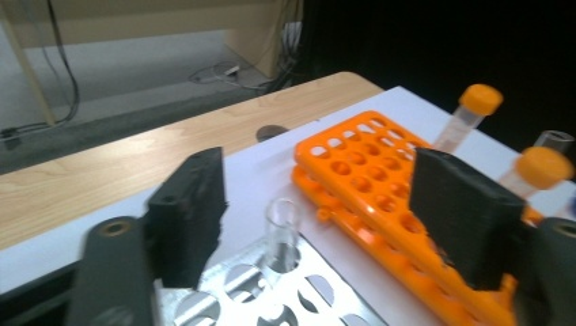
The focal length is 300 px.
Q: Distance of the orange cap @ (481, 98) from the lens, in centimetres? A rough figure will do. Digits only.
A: 19
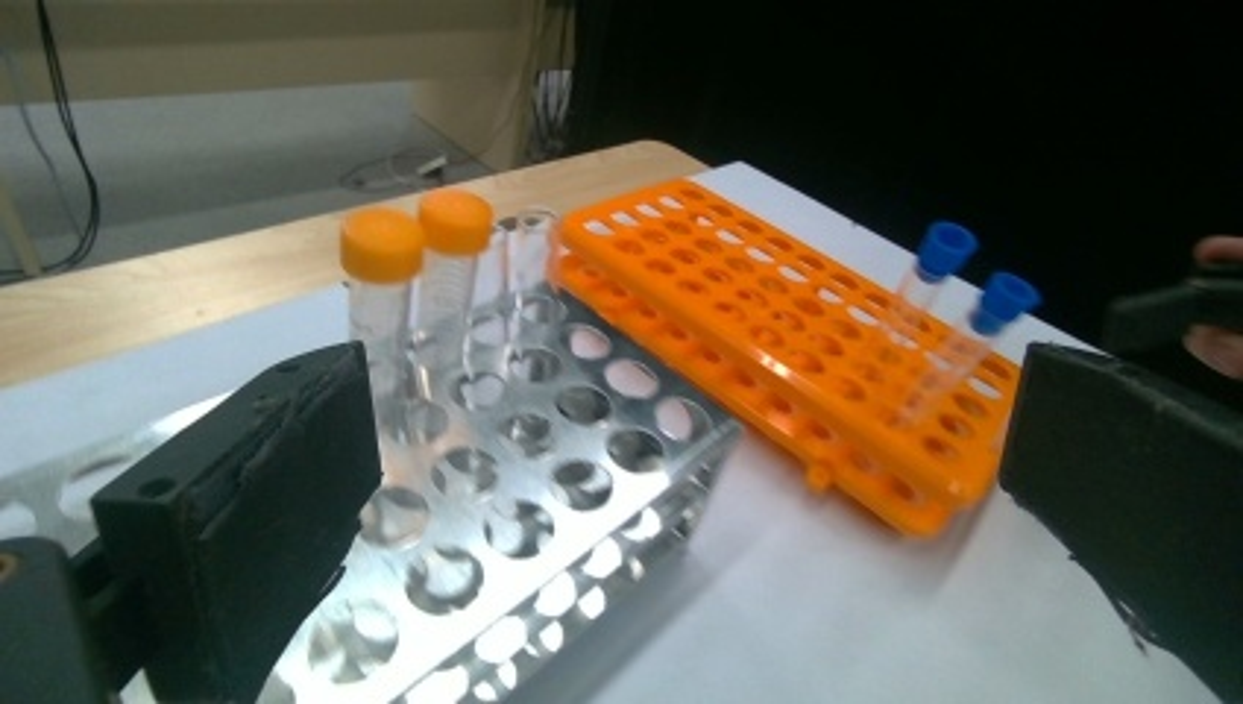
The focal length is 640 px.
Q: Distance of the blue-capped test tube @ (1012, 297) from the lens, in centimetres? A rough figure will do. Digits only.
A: 22
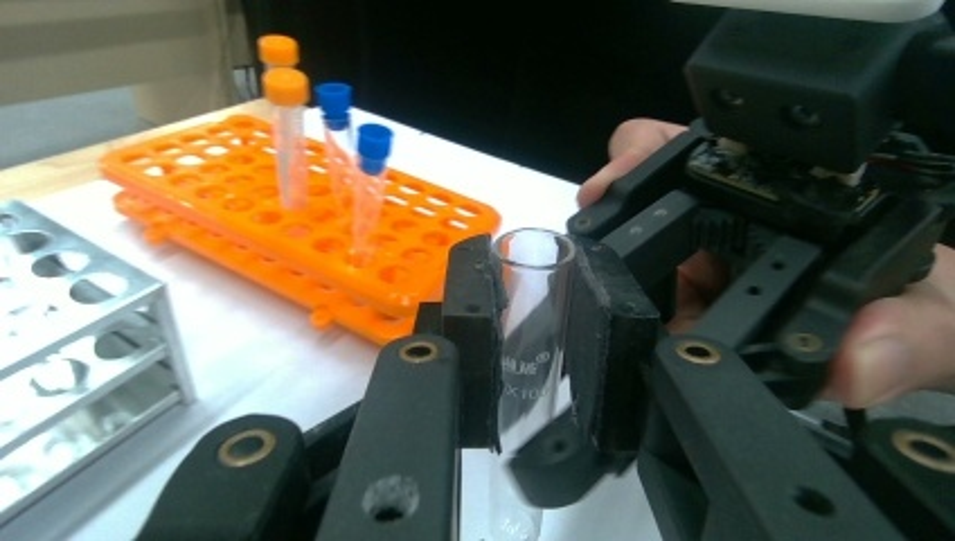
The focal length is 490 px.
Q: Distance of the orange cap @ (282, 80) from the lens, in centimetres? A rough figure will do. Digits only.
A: 24
